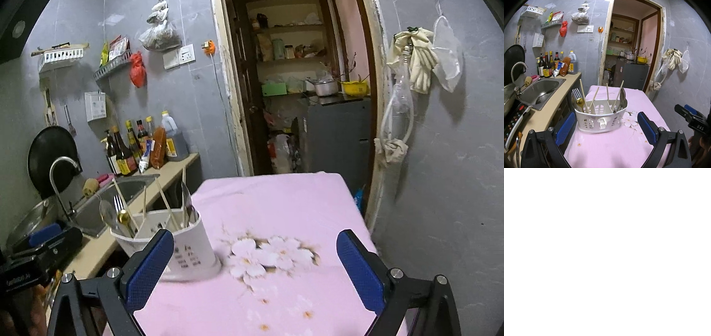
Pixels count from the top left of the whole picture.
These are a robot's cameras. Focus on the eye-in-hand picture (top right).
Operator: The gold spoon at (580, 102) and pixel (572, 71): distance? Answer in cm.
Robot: ~61.5cm
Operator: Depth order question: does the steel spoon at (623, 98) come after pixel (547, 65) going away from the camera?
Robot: No
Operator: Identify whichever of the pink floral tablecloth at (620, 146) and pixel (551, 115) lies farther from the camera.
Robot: Pixel (551, 115)
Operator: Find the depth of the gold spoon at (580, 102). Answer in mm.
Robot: ~264mm
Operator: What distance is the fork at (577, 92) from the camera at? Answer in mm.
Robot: ~264mm
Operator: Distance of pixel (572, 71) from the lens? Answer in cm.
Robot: ~76.8cm
